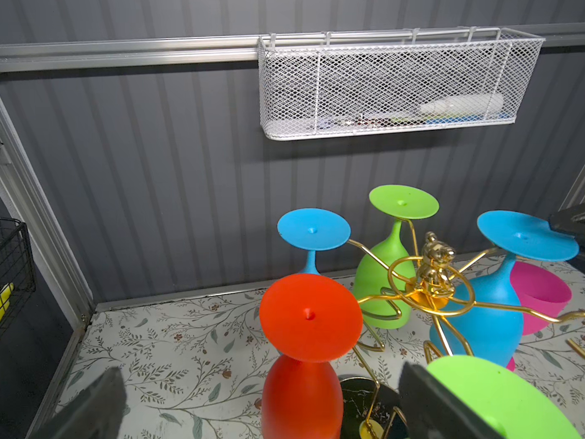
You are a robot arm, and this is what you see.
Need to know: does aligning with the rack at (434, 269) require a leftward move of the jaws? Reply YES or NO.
NO

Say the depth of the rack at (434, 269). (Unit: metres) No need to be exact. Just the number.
0.23

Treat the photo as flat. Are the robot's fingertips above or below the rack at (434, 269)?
below

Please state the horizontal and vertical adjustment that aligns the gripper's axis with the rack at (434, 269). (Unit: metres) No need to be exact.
0.14 right, 0.05 down

